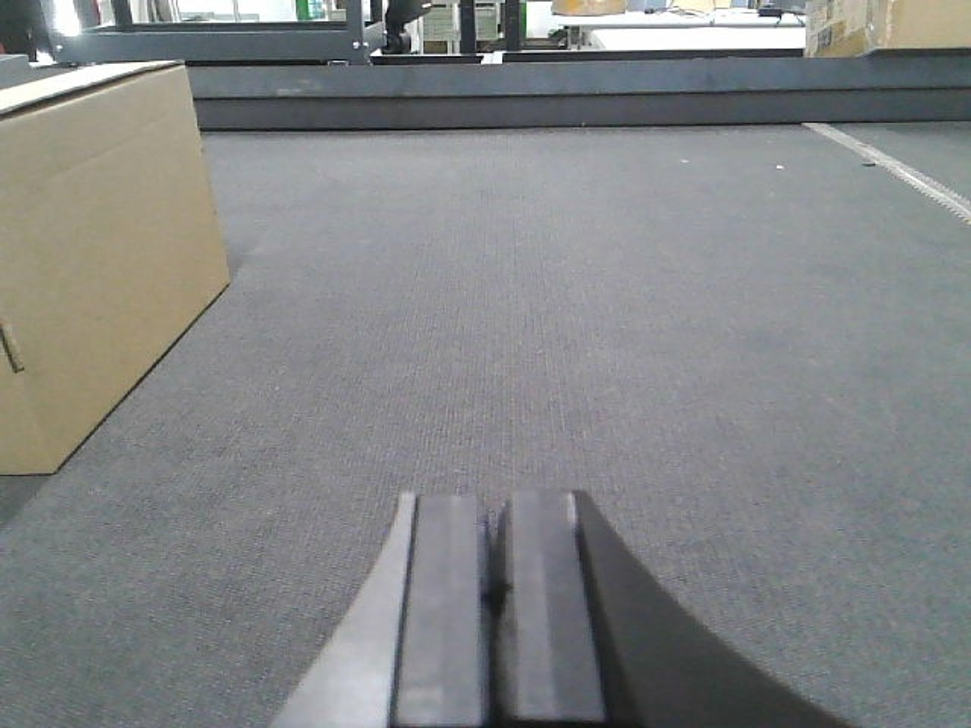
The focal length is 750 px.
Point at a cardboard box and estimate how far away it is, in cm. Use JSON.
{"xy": [91, 244], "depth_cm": 39.5}
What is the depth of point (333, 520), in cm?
32.7
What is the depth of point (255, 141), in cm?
98.6
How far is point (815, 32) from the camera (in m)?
1.061
